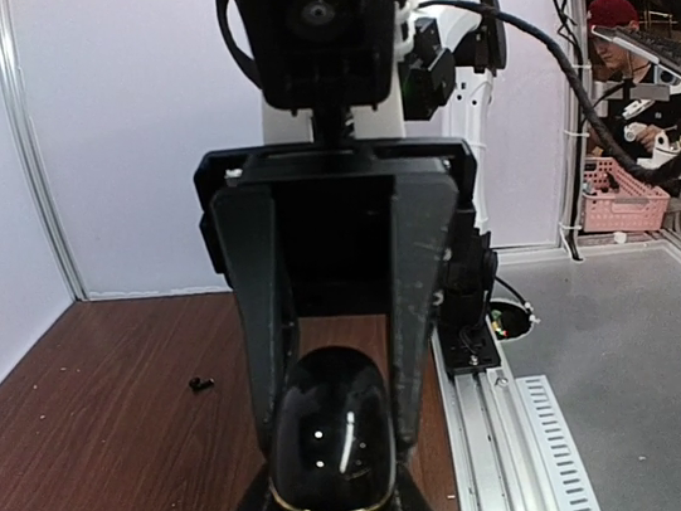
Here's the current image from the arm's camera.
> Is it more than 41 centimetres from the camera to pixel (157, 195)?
Yes
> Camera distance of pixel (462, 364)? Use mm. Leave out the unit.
486
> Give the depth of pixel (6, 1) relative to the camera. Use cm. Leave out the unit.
55.2
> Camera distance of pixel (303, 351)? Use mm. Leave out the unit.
562
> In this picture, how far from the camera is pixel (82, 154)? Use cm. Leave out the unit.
69.9
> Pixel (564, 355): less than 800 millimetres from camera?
Yes
